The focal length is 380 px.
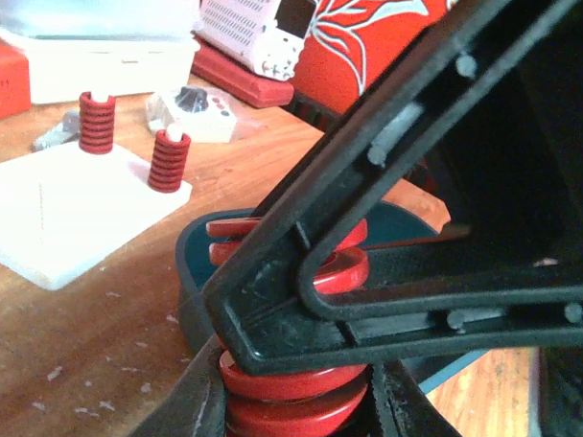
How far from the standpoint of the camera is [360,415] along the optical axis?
0.07 m

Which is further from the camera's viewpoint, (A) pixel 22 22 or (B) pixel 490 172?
(A) pixel 22 22

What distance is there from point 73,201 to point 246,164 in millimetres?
219

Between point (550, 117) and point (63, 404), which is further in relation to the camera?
point (63, 404)

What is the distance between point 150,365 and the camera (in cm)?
22.8

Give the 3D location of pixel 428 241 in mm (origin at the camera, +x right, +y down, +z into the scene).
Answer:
(33, 6, 89)

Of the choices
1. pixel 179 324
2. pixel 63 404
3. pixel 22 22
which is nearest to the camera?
pixel 63 404

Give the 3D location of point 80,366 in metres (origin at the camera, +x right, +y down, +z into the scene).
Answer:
(-0.122, 0.085, 0.214)

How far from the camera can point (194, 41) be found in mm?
556

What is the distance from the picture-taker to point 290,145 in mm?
566

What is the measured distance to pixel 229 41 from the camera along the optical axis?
653 millimetres

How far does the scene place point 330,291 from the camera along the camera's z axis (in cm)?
5.8

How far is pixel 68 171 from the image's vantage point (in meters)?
0.32

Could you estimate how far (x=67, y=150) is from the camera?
0.34m

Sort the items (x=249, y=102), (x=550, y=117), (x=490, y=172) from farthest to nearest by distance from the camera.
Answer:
(x=249, y=102) → (x=490, y=172) → (x=550, y=117)

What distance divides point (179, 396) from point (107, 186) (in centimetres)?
30.5

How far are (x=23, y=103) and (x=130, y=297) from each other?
27.6cm

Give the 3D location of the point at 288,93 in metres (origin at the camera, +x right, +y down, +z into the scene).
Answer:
(-0.006, -0.229, 0.683)

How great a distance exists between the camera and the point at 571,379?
0.33 meters

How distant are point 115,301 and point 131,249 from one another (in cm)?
5.3

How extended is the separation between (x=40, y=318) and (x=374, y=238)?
10.51 inches

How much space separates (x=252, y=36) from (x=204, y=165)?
11.77 inches

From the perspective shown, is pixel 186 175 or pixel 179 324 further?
pixel 186 175
